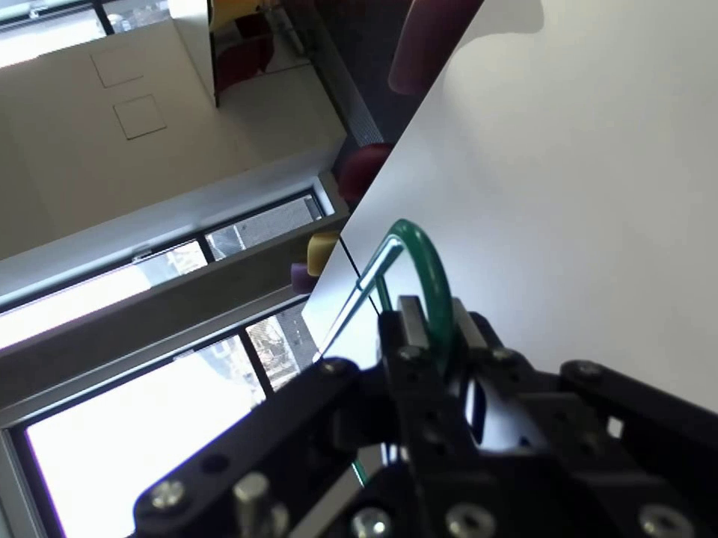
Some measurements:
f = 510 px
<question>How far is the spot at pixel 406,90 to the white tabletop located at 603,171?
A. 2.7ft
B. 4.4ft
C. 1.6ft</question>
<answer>C.</answer>
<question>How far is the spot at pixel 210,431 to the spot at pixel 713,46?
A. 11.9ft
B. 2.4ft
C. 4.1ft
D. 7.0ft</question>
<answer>A.</answer>
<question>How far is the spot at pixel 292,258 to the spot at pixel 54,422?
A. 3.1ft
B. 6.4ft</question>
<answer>B.</answer>
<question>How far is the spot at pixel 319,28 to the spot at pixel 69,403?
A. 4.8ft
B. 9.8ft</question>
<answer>B.</answer>
